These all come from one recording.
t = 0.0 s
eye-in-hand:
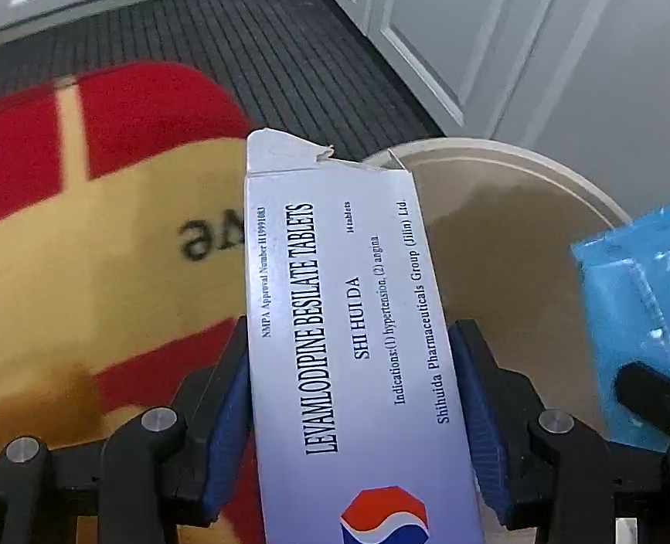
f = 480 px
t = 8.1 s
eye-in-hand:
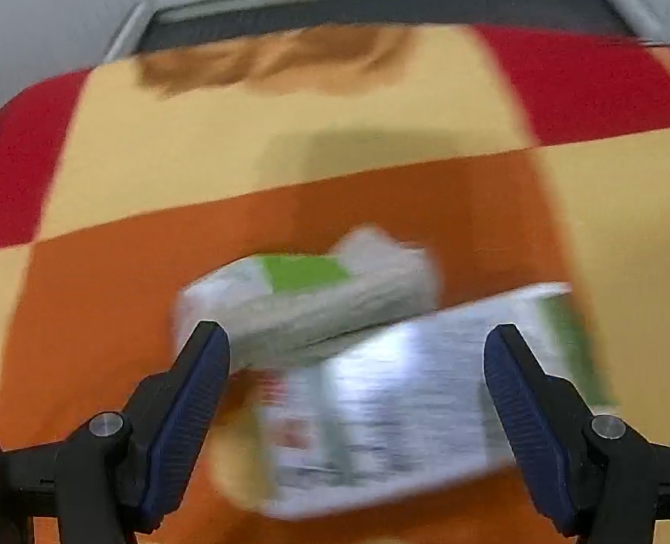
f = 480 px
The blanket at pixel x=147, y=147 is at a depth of 23 cm.
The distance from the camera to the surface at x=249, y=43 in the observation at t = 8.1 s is 27 cm.
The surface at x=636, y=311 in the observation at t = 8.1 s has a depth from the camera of 16 cm.
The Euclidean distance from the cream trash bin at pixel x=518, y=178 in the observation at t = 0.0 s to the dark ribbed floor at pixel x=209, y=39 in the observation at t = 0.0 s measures 98 cm.
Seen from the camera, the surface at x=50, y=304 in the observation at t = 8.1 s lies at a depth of 19 cm.
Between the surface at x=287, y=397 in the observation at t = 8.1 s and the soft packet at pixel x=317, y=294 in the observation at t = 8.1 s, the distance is 3 cm.
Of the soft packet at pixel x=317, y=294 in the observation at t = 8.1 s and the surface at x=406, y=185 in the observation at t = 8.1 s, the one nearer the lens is the soft packet at pixel x=317, y=294 in the observation at t = 8.1 s.
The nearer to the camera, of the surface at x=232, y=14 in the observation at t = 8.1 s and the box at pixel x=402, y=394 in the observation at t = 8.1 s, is the box at pixel x=402, y=394 in the observation at t = 8.1 s.
